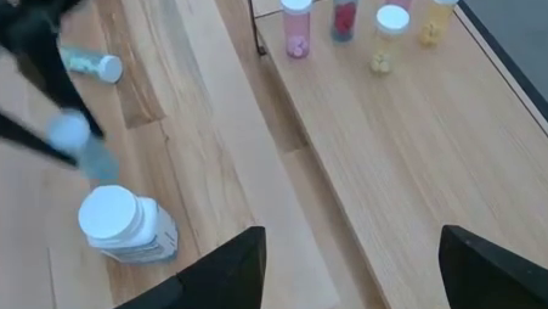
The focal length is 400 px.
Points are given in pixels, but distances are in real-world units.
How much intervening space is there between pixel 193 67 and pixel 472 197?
0.313m

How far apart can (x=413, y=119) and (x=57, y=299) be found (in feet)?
1.115

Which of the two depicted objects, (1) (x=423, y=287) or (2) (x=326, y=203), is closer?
(1) (x=423, y=287)

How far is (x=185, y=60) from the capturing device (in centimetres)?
45.4

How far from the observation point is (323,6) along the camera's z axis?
413 mm

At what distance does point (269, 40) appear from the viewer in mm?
399

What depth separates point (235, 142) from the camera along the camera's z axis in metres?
0.400

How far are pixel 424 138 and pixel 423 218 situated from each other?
74 millimetres

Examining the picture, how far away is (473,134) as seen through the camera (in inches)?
13.04

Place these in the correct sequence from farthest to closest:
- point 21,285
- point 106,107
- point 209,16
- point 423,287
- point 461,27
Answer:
point 209,16, point 106,107, point 461,27, point 21,285, point 423,287

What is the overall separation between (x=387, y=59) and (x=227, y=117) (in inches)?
6.60

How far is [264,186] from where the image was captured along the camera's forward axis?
0.375m

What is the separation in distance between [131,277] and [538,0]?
1880 millimetres

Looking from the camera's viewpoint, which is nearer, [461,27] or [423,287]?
[423,287]

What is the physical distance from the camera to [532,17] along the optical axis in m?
1.517

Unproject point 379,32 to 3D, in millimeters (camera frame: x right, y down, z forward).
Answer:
(88, -101, 326)

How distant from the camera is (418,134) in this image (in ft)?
1.104

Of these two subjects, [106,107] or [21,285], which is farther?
[106,107]

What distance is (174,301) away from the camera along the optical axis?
66 millimetres

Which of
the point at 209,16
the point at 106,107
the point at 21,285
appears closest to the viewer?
the point at 21,285

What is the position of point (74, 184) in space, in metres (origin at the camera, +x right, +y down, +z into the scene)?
(-0.185, 0.029, 0.393)

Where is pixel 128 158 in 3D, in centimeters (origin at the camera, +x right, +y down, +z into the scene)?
(-13.9, 0.5, 40.1)

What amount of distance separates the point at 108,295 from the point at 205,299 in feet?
1.036
